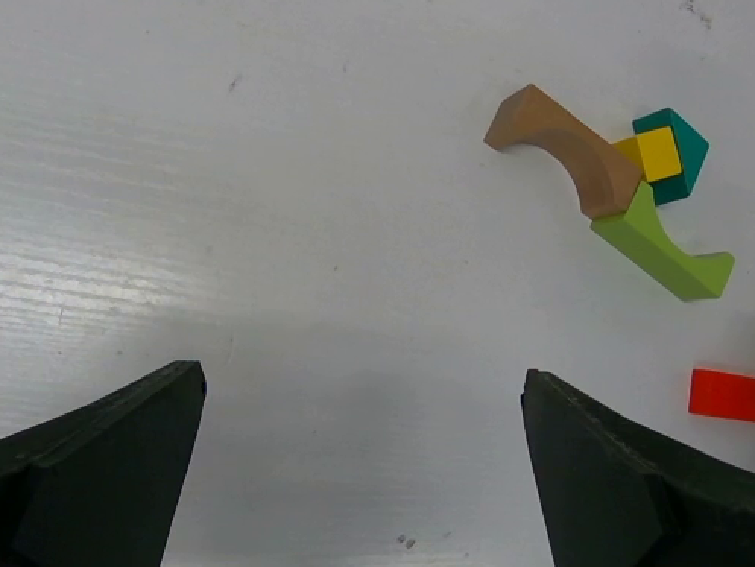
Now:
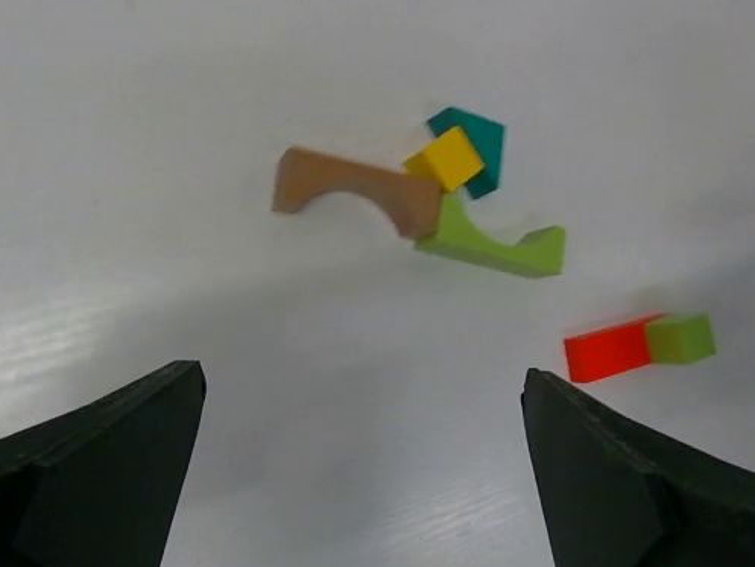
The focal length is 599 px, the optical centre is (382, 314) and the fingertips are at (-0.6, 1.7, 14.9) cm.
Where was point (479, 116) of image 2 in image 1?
[689, 125]
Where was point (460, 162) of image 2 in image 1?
[662, 159]
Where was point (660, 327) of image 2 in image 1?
out of view
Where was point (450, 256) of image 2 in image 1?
[621, 249]
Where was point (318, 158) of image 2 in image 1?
[550, 101]
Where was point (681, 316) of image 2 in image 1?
out of view
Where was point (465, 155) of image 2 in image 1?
[669, 155]
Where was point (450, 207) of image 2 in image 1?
[643, 195]
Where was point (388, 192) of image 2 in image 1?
[596, 155]
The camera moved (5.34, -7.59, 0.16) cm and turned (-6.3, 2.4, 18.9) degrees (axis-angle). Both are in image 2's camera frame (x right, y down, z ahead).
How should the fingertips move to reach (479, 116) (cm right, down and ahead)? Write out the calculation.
In image 1: (689, 125)
Lens distortion: small
With the camera's turn undone = (689, 125) rotated by (6.3, -2.4, -18.9) degrees = (582, -35)
Shift in y = -35 - 116 = -151 px
Pixels from centre = -35 - 314 = -349 px
Depth = (focal length * move down - pixels from centre * move ahead) / shift = (599 * (-7.59) - (-349) * 0.16) / (-151) = (-4546.41 - (-55.84)) / (-151) = -4490.57 / (-151) = 29.7 cm
Right of the camera = (x - centre x) * depth / focal length = (479 - 382) * 29.7 / 599 = 4.8 cm
Down from the camera = (y - centre y) * depth / focal length = (116 - 314) * 29.7 / 599 = -9.8 cm
Offset = (right, down, depth) - fingertips = (4.8, -9.8, 29.7) - (-0.6, 1.7, 14.9) = (5.4, -11.5, 14.8) cm
Between the fingers? no
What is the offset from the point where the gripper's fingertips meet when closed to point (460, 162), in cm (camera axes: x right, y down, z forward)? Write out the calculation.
In image 1: (662, 159)
Lens distortion: small
With the camera's turn undone = (662, 159) rotated by (6.3, -2.4, -18.9) degrees = (566, 9)
Shift in y = 9 - 162 = -153 px
Pixels from centre = 9 - 314 = -305 px
Depth = (focal length * move down - pixels from centre * move ahead) / shift = (599 * (-7.59) - (-305) * 0.16) / (-153) = (-4546.41 - (-48.8)) / (-153) = -4497.61 / (-153) = 29.4 cm
Right of the camera = (x - centre x) * depth / focal length = (460 - 382) * 29.4 / 599 = 3.8 cm
Down from the camera = (y - centre y) * depth / focal length = (162 - 314) * 29.4 / 599 = -7.5 cm
Offset = (right, down, depth) - fingertips = (3.8, -7.5, 29.4) - (-0.6, 1.7, 14.9) = (4.4, -9.2, 14.5) cm
Between the fingers? no
